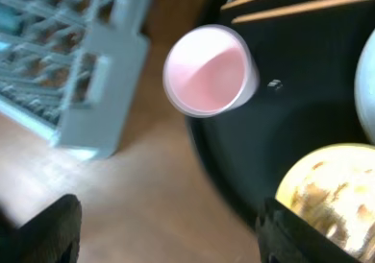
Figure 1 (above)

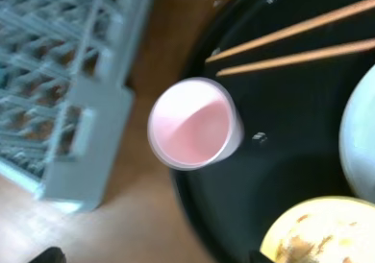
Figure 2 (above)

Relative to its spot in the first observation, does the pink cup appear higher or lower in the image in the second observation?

Lower

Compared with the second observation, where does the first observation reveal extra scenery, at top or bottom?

Bottom

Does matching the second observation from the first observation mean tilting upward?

Yes

